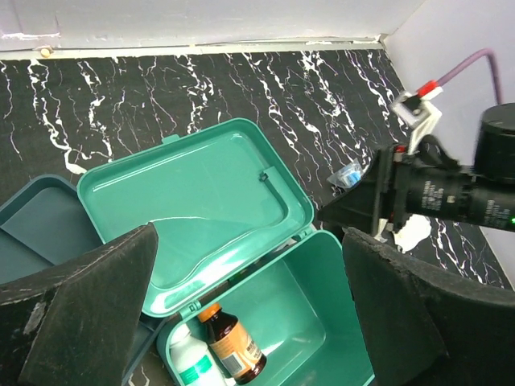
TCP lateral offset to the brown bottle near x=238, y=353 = 13 millimetres left
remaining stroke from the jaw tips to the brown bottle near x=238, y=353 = 9 millimetres
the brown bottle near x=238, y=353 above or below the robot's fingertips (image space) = below
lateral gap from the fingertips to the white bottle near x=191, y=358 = 62 millimetres left
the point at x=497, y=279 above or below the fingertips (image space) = below
